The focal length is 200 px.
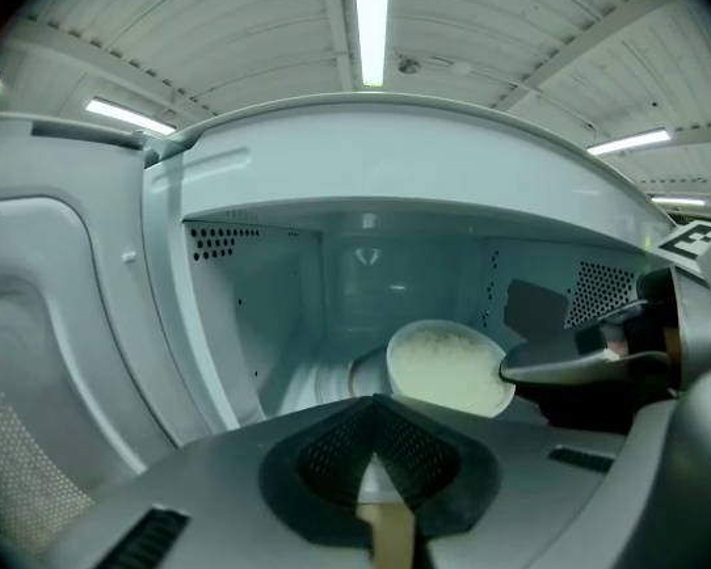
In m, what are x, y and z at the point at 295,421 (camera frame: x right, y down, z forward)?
(-0.026, 0.056, 0.070)

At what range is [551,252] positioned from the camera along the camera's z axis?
166 mm

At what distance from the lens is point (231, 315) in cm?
10.2

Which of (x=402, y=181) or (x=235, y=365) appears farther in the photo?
(x=235, y=365)

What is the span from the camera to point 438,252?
0.33 metres

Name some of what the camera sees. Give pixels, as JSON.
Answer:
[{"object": "bowl", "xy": [441, 371]}]

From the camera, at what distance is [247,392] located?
10.7cm

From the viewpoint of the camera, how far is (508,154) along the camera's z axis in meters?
0.06

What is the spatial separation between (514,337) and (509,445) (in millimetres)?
255

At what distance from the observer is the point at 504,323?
0.825 ft

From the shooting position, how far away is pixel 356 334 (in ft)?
1.10

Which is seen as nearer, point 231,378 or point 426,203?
point 426,203

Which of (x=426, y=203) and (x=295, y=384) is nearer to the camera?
(x=426, y=203)

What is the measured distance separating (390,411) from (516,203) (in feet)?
0.34

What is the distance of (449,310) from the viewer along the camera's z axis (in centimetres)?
34.4

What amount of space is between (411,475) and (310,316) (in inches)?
9.93

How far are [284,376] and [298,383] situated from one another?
30 millimetres

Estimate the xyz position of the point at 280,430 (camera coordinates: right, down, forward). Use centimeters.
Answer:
(-3.0, 5.5, 6.2)
